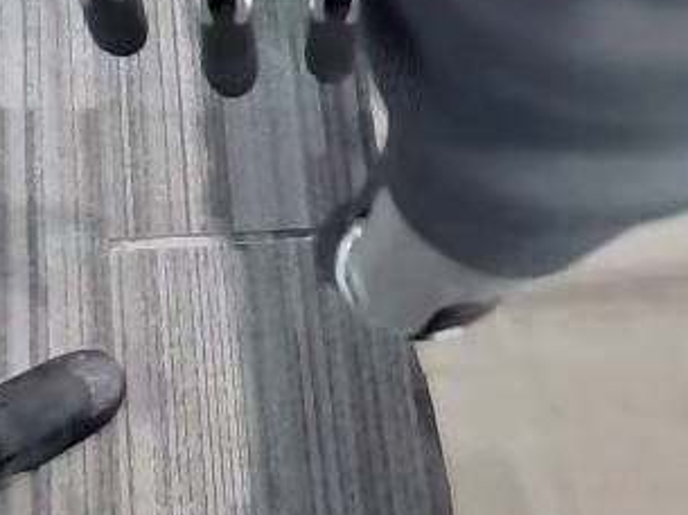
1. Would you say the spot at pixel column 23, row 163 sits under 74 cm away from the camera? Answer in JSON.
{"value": true}
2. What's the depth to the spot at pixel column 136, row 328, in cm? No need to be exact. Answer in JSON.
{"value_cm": 55}
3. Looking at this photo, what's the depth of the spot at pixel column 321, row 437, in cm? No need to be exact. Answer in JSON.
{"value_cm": 59}
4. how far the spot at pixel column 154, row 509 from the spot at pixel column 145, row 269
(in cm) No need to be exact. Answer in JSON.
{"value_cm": 18}
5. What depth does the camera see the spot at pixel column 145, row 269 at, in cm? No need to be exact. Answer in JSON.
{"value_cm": 56}
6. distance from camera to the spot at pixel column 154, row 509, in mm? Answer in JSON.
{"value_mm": 537}
